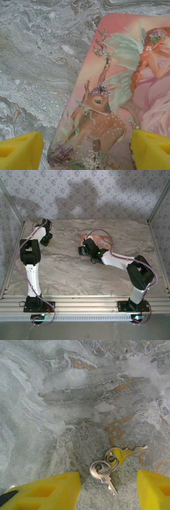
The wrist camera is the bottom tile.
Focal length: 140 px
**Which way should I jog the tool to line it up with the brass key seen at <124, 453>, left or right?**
Relative to my fingers, the brass key seen at <124, 453> is on my right.

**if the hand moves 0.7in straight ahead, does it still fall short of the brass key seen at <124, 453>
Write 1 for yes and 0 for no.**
0

